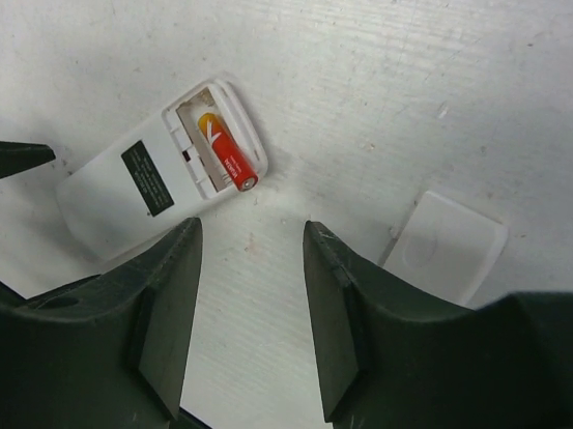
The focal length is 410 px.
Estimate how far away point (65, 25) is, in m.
0.236
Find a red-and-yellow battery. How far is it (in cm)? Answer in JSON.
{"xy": [225, 150], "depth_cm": 18.4}
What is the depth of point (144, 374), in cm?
7.5
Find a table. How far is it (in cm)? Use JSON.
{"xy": [395, 34], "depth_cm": 16.2}
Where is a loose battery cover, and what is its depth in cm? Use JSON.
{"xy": [448, 242], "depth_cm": 16.5}
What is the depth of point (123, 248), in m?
0.227
